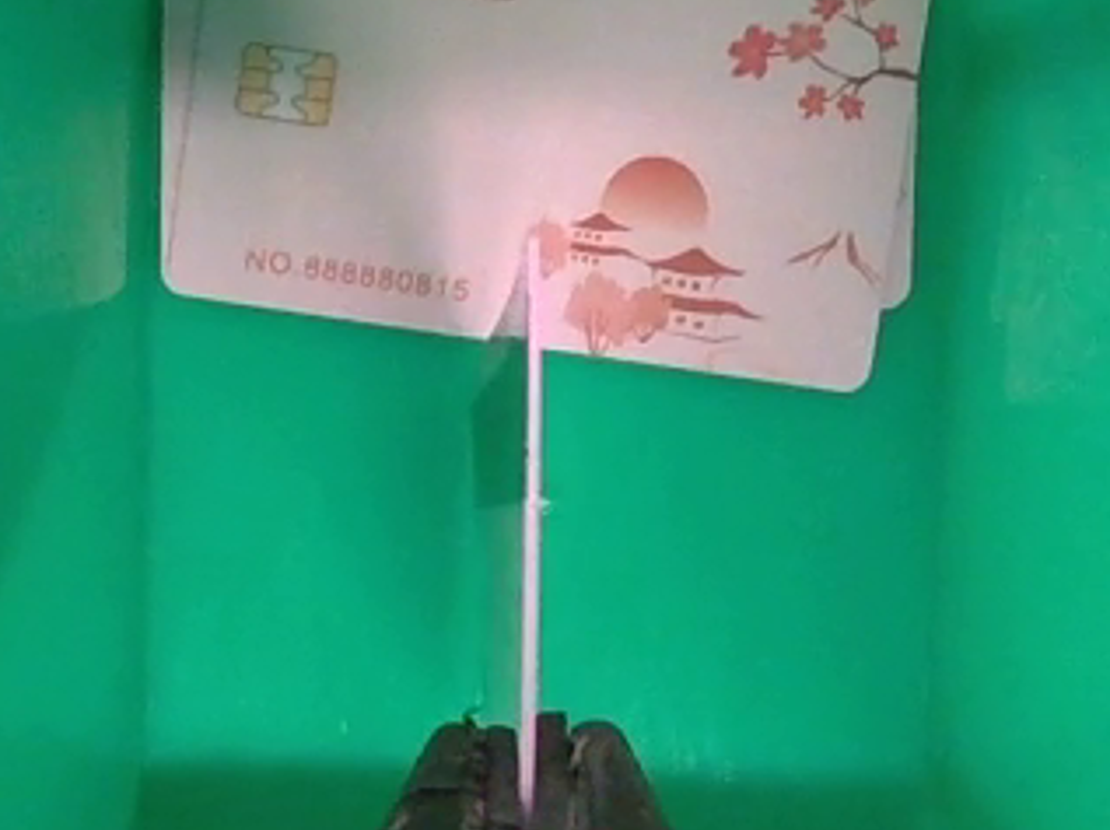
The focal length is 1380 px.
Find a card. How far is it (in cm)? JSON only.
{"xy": [446, 68], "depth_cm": 16.5}
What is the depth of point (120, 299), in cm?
15.5
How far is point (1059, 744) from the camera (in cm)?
13.6
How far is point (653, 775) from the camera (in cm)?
17.3
